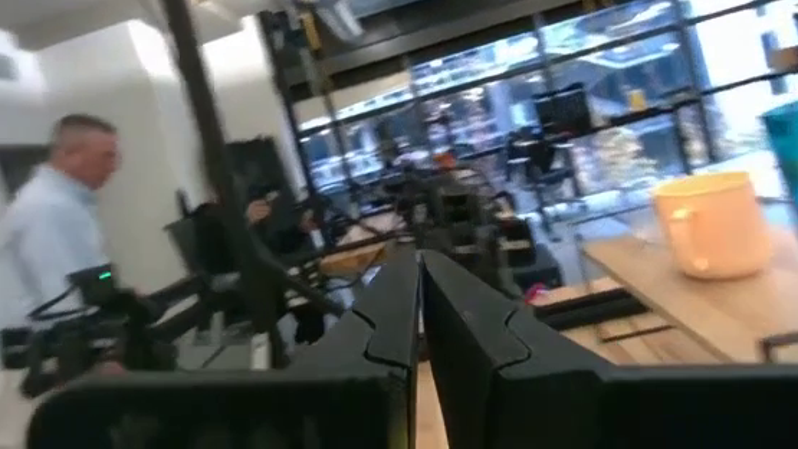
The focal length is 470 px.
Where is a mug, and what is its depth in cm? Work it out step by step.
Location: (708, 206)
Edges: (699, 174), (728, 278)
Span in pixels = √((728 − 699)² + (278 − 174)²) = 108 px
Physical span ≈ 10.3 cm
Distance from the camera = focal length × physical span / span in pixels = 470 × 10.3 / 108 = 44.8 cm
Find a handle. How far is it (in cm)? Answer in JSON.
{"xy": [682, 216], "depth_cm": 42.4}
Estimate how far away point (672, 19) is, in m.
4.029
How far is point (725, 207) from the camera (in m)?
0.417
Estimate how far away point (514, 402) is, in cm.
5.4
